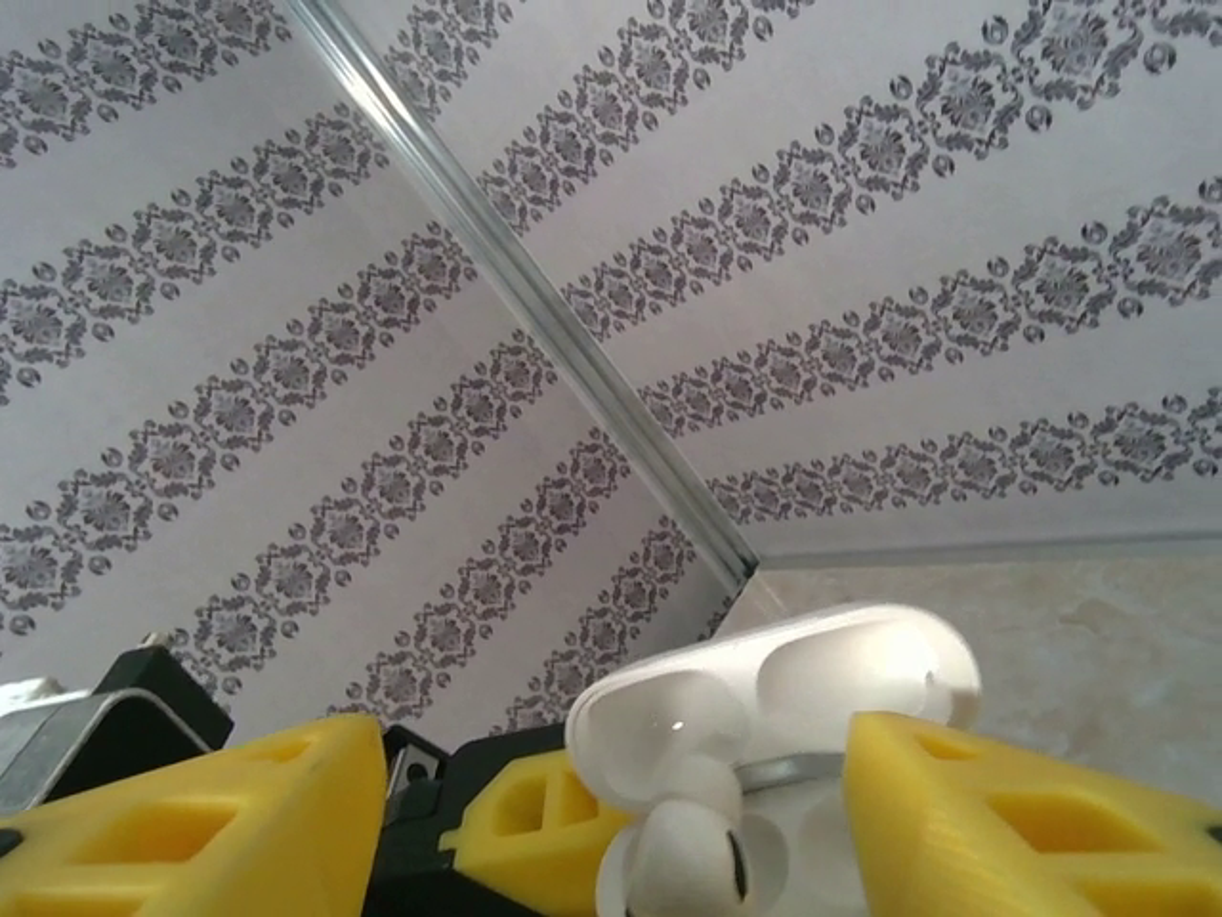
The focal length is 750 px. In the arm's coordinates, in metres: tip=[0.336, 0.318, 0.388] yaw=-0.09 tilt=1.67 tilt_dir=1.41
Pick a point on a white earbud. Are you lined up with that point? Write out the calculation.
White earbud: at (684, 858)
Spot straight below the gripper: (721, 865)
Gap right in the picture ≈ -0.005 m
Gap up in the picture ≈ 0.003 m
Picture right, in the arm's axes = (cos(yaw), sin(yaw)) = (cos(-0.09), sin(-0.09)) = (0.996, -0.090)
Picture up, in the arm's axes = (-sin(yaw), cos(yaw)) = (0.090, 0.996)
Move = gap right × picture right + gap up × picture up = -0.005 × (0.996, -0.090) + 0.003 × (0.090, 0.996) = (-0.005, 0.003) m
Goal = tip + move = (0.336, 0.318) + (-0.005, 0.003) = (0.331, 0.321) m
Length of the move = √((-0.005)² + 0.003²) = 0.006 m
Lined up (within 0.02 m)? 0.006 < 0.02, so yes
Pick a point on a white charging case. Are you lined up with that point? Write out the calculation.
White charging case: at (770, 692)
Spot straight below the gripper: (721, 865)
Gap right in the picture ≈ 0.017 m
Gap up in the picture ≈ 0.014 m
Picture right, in the arm's axes = (cos(yaw), sin(yaw)) = (cos(-0.09), sin(-0.09)) = (0.996, -0.090)
Picture up, in the arm's axes = (-sin(yaw), cos(yaw)) = (0.090, 0.996)
Move = gap right × picture right + gap up × picture up = 0.017 × (0.996, -0.090) + 0.014 × (0.090, 0.996) = (0.018, 0.012) m
Goal = tip + move = (0.336, 0.318) + (0.018, 0.012) = (0.354, 0.330) m
Length of the move = √(0.018² + 0.012²) = 0.022 m
Lined up (within 0.02 m)? 0.022 ≥ 0.02, so no
